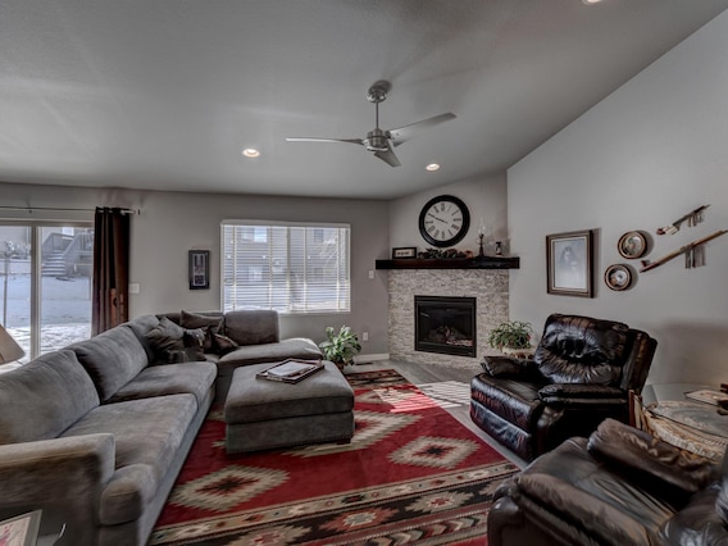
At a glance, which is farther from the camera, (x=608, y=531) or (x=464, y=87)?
(x=464, y=87)

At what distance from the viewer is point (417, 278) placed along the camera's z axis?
512cm

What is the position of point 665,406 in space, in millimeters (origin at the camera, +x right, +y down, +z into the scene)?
(1700, 753, 1889)

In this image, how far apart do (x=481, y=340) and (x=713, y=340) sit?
246 cm

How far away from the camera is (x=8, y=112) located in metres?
2.71

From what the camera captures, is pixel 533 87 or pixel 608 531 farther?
pixel 533 87

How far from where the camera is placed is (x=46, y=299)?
439 centimetres

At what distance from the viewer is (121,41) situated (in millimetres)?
2060

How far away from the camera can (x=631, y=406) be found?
2.26 m

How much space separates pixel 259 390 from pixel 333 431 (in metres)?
0.66

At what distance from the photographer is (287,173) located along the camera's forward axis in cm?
419

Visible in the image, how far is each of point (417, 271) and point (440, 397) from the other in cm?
198

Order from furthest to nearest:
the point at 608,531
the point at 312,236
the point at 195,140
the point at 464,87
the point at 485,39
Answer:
the point at 312,236, the point at 195,140, the point at 464,87, the point at 485,39, the point at 608,531

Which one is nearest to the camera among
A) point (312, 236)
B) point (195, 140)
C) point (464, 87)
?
point (464, 87)

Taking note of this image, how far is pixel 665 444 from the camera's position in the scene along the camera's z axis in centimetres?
152

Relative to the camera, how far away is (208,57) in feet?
7.27

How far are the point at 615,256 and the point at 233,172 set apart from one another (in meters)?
4.13

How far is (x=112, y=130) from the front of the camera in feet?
10.0

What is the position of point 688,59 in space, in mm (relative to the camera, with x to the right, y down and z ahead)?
(2491, -1633, 2566)

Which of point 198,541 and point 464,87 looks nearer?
point 198,541

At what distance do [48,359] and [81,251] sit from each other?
118 inches

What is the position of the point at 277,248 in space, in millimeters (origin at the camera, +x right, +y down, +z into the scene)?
(-1256, -365, 5076)

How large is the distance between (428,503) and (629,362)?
1.74 metres
